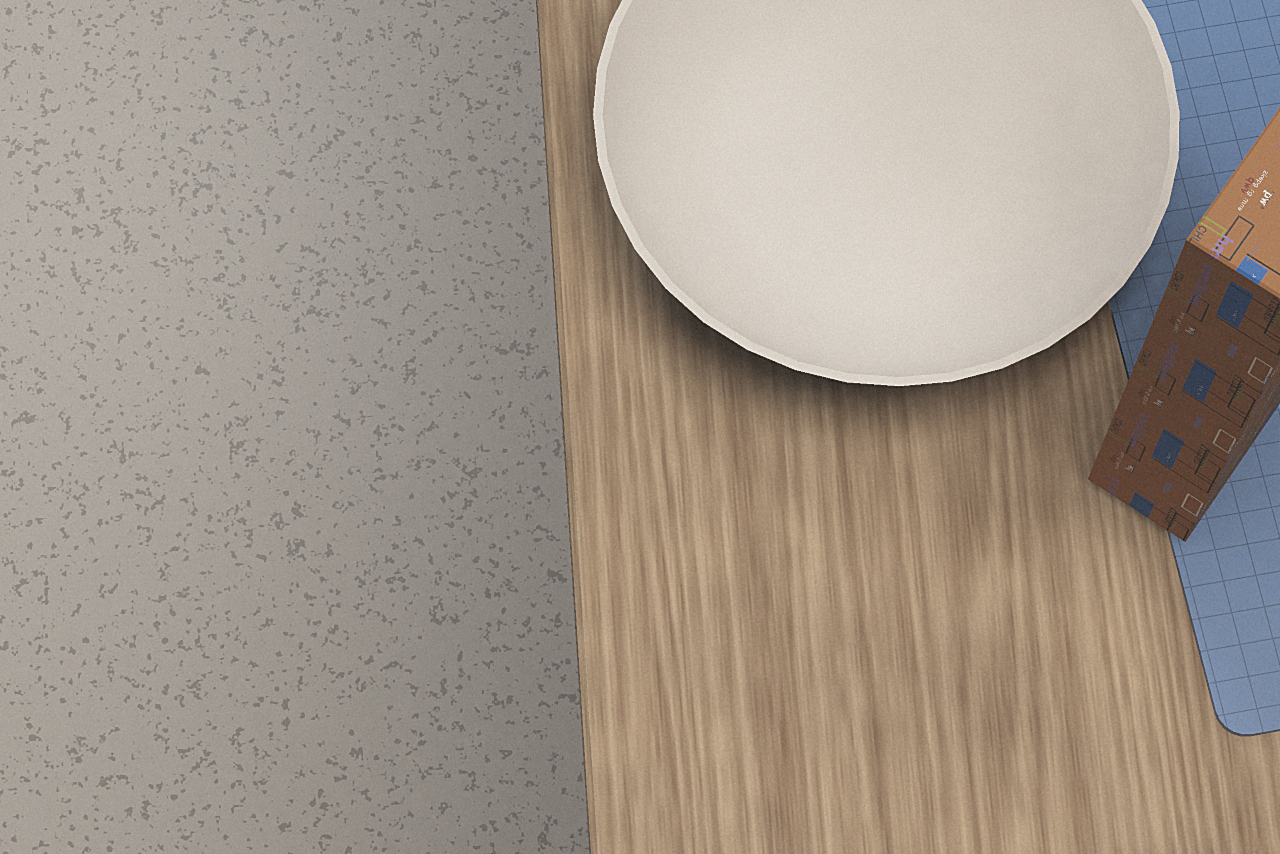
measured depth of the bowl at (x=888, y=171)	113.4 centimeters
sensor-to-point at (x=841, y=696) distance	107.6 centimeters
depth to the point at (x=714, y=675)	107.8 centimeters
further back: the point at (x=740, y=710) or the point at (x=528, y=113)	the point at (x=528, y=113)
the point at (x=790, y=191) observed depth	113.0 centimeters
distance camera to the point at (x=375, y=506)	178.6 centimeters
